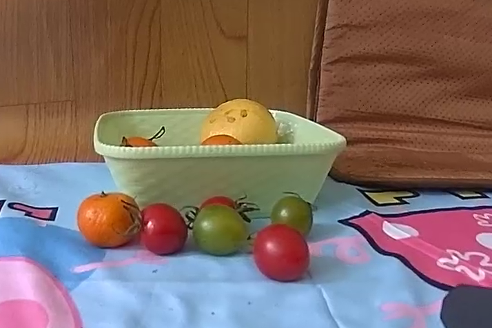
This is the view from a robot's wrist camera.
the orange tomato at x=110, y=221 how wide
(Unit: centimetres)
3.9 cm.
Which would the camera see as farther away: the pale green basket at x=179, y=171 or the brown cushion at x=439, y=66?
The brown cushion.
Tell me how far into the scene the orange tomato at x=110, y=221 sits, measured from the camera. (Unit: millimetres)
290 mm.
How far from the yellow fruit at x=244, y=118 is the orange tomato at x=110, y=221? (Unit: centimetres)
17.5 cm.
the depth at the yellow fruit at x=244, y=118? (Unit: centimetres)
41.3 cm.
